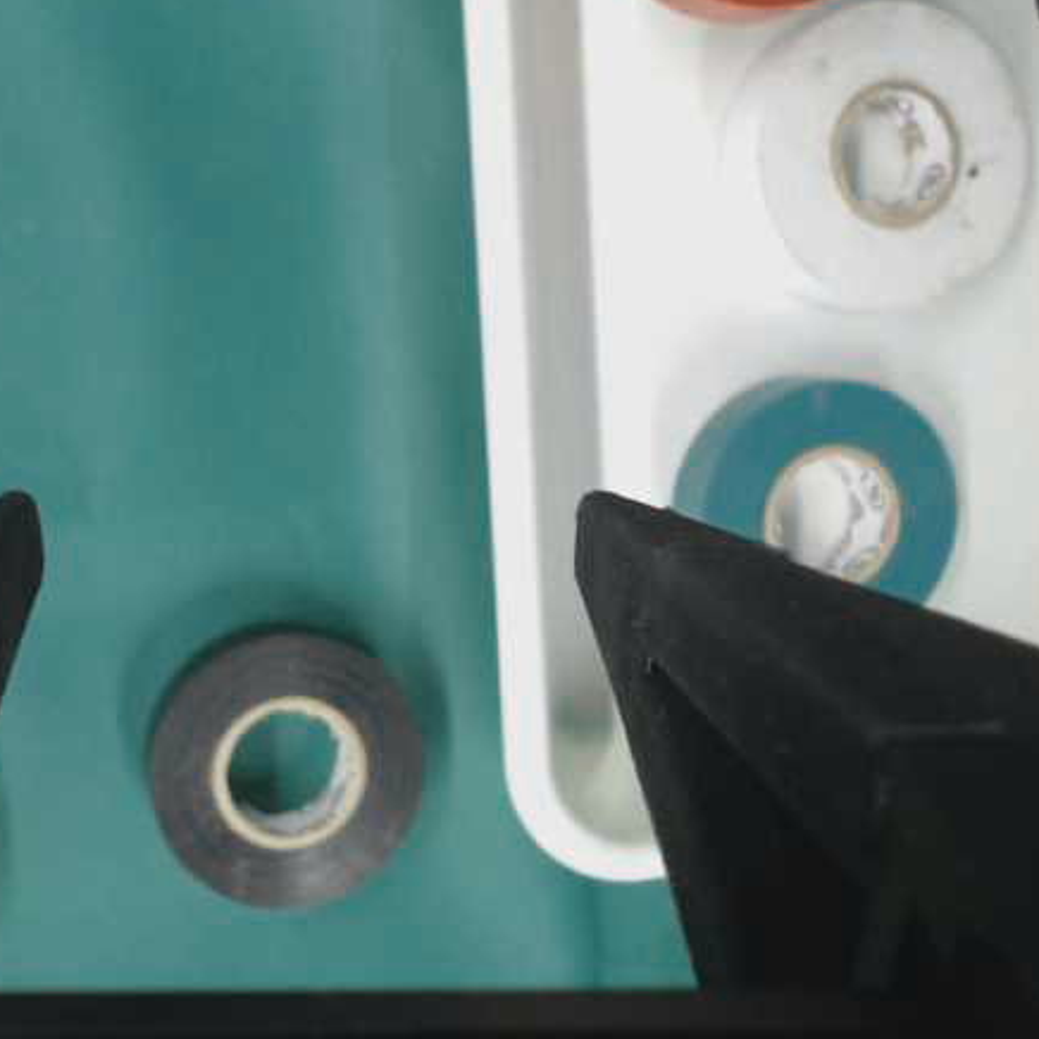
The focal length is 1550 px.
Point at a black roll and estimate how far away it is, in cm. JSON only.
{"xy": [287, 766], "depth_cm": 38.3}
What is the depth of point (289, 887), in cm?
36.9
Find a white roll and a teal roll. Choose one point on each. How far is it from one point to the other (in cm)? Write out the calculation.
White roll: pixel (894, 153), depth ≈ 39.9 cm
Teal roll: pixel (816, 492), depth ≈ 40.2 cm
Offset in the image plane ≈ 8.9 cm
Depth offset = 40.2 - 39.9 = 0.3 cm
Total distance = √(offset in the image plane² + depth offset²) = √(8.9² + 0.3²) = 8.9 cm
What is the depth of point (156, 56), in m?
0.361
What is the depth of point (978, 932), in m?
0.079
